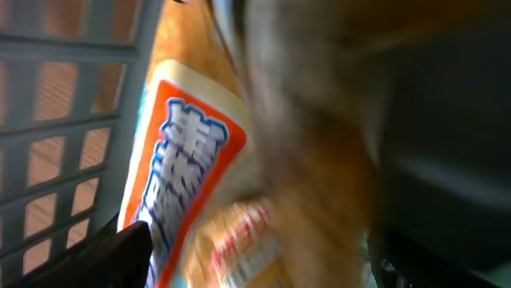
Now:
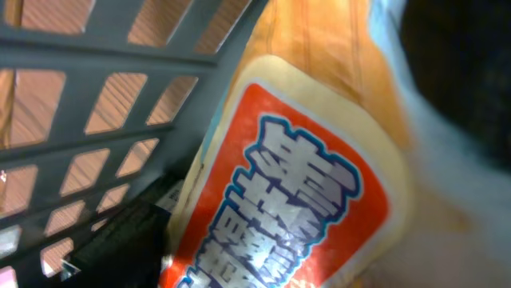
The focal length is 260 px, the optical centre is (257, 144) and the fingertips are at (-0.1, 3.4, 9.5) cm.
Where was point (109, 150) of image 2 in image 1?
[56, 193]
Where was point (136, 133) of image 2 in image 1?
[75, 177]
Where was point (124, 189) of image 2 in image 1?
[86, 223]
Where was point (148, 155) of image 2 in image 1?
[95, 188]
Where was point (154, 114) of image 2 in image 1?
[85, 156]
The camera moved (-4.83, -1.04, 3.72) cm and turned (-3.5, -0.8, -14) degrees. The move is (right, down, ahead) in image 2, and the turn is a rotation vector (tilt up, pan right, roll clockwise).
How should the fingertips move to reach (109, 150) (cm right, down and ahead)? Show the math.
Match in image 1: (56, 193)
Lens distortion: small
Without the rotation = (56, 193) rotated by (3.5, 0.8, 14) degrees = (59, 128)
Shift in x = 59 - 109 = -50 px
Pixels from centre = 59 - 257 = -198 px
Depth = (focal length * move right - pixels from centre * move ahead) / shift = (260 * (-4.83) - (-198) * 3.72) / (-50) = (-1255.8 - (-736.56)) / (-50) = -519.24 / (-50) = 10.4 cm
Right of the camera = (x - centre x) * depth / focal length = (109 - 257) * 10.4 / 260 = -5.9 cm
Down from the camera = (y - centre y) * depth / focal length = (150 - 144) * 10.4 / 260 = 0.2 cm
From the fingertips = (right, down, depth) - fingertips = (-5.9, 0.2, 10.4) - (-0.1, 3.4, 9.5) = (-5.8, -3.2, 0.9) cm
Would the fingertips close on that exact spot? no
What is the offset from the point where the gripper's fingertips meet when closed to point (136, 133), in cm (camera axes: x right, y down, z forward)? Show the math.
Match in image 1: (75, 177)
Lens distortion: small
Without the rotation = (75, 177) rotated by (3.5, 0.8, 14) degrees = (80, 117)
Shift in x = 80 - 136 = -56 px
Pixels from centre = 80 - 257 = -177 px
Depth = (focal length * move right - pixels from centre * move ahead) / shift = (260 * (-4.83) - (-177) * 3.72) / (-56) = (-1255.8 - (-658.44)) / (-56) = -597.36 / (-56) = 10.7 cm
Right of the camera = (x - centre x) * depth / focal length = (136 - 257) * 10.7 / 260 = -5.0 cm
Down from the camera = (y - centre y) * depth / focal length = (133 - 144) * 10.7 / 260 = -0.5 cm
From the fingertips = (right, down, depth) - fingertips = (-5.0, -0.5, 10.7) - (-0.1, 3.4, 9.5) = (-4.9, -3.9, 1.2) cm
Would the fingertips close on that exact spot? no
